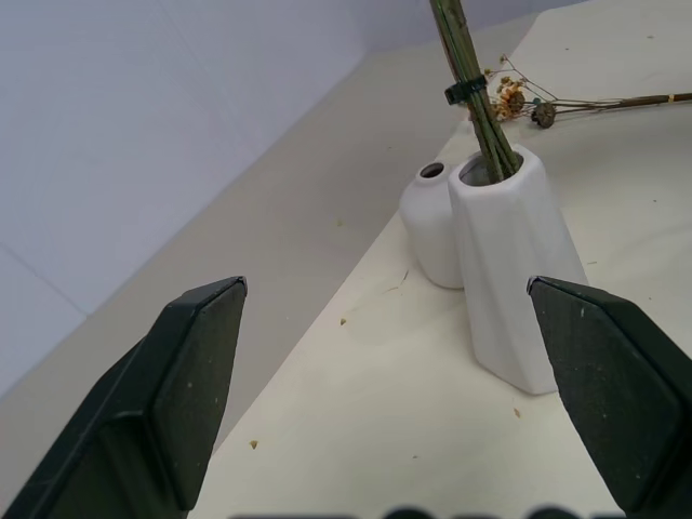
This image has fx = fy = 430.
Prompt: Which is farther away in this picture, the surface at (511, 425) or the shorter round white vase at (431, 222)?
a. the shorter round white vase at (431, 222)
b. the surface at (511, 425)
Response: a

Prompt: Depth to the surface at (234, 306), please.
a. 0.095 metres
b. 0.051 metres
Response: a

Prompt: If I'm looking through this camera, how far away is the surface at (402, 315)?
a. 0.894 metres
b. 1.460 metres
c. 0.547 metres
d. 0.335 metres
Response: d

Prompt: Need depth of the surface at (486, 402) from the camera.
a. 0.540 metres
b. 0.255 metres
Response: b

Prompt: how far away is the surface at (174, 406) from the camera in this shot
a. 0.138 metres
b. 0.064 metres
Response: b

